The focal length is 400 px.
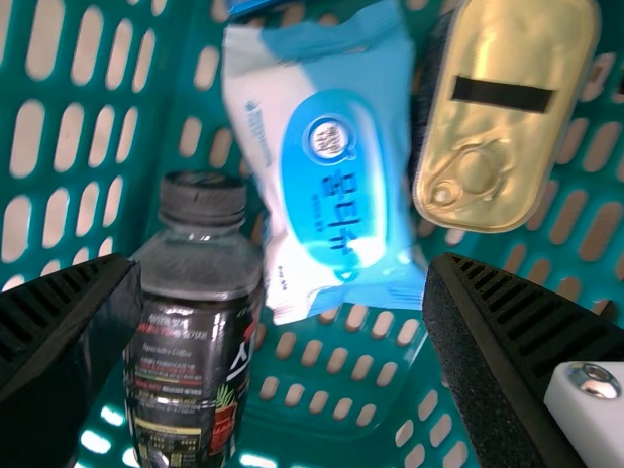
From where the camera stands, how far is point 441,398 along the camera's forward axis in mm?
231

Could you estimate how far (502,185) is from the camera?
174mm

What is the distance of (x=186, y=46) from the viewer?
0.20 metres

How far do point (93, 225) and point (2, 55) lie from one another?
0.09 m

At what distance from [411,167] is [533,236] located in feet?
0.24

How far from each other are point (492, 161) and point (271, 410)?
216 mm

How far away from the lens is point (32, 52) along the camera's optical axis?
0.12m

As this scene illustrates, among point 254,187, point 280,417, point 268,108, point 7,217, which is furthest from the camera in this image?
point 280,417

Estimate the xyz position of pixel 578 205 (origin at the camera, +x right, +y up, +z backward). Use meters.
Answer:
(0.118, 0.013, -0.174)

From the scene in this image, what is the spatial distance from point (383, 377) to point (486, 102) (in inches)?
7.35

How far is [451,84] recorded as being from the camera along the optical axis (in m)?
0.16

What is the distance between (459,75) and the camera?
0.16m

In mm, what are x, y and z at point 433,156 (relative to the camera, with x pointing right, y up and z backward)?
(53, 34, -172)

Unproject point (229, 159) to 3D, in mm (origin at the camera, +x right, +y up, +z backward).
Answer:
(-46, 42, -221)

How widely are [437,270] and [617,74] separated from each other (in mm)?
141

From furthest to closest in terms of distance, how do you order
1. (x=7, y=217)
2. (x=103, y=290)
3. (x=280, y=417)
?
(x=280, y=417) > (x=7, y=217) > (x=103, y=290)

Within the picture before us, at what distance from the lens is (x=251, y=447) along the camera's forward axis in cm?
25.9

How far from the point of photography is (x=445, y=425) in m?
0.22

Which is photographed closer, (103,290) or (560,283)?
(103,290)

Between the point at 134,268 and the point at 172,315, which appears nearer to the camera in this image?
the point at 134,268

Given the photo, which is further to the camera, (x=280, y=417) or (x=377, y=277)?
(x=280, y=417)

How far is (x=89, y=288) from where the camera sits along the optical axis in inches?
3.74

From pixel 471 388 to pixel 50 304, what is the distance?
0.10 metres
